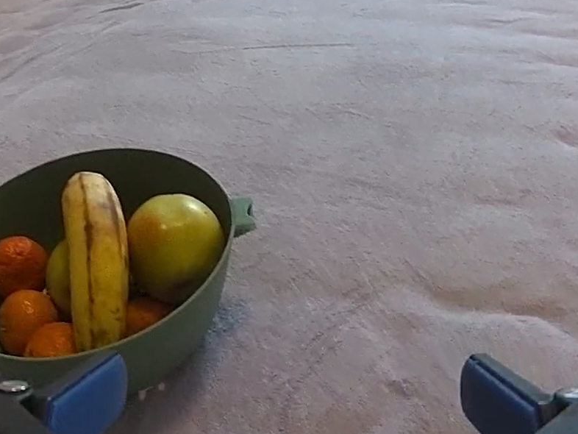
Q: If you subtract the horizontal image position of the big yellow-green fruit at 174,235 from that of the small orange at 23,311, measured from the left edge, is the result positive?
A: No.
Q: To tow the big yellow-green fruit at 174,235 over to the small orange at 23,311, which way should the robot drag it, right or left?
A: Left.
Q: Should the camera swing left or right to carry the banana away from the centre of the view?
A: Right.
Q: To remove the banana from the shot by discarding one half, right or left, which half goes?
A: Left.
